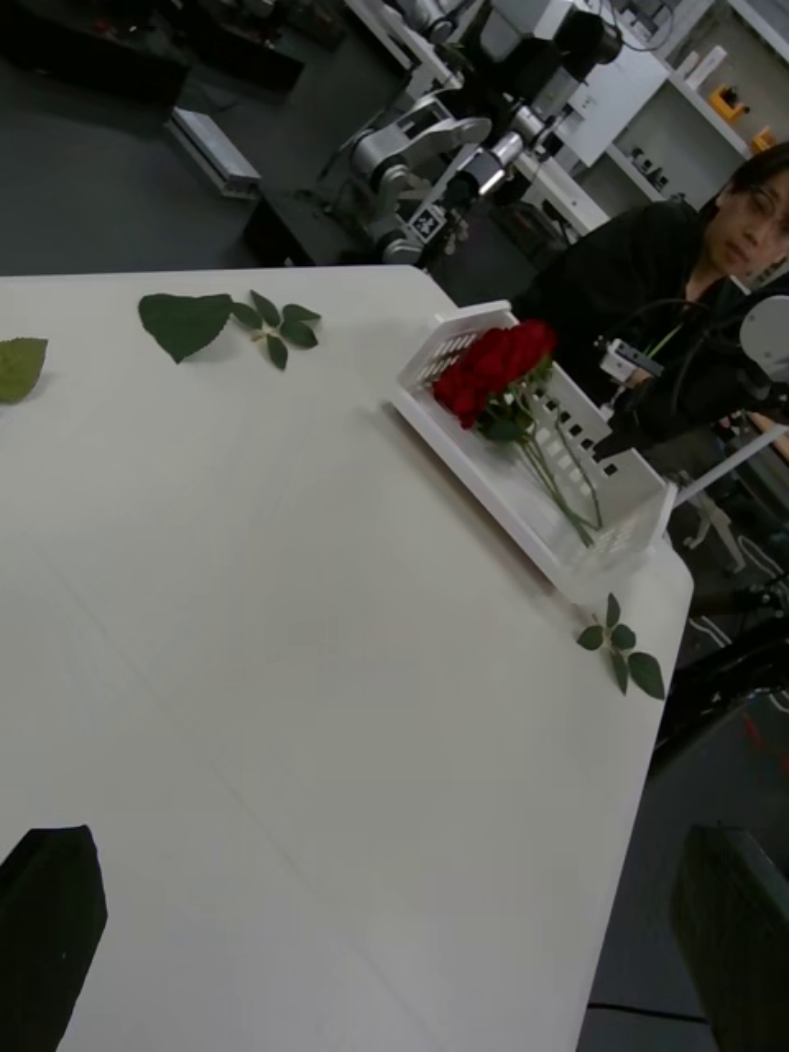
Input: Suppose the serrated leaf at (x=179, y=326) is dragged straight away from the red flower at (x=493, y=359). Which way does it move in the camera's view, right or left?
Output: left
Input: Suppose each object is pasted where the other one was. Is the serrated leaf now to the left or right of the red flower at (x=493, y=359)?
Output: right
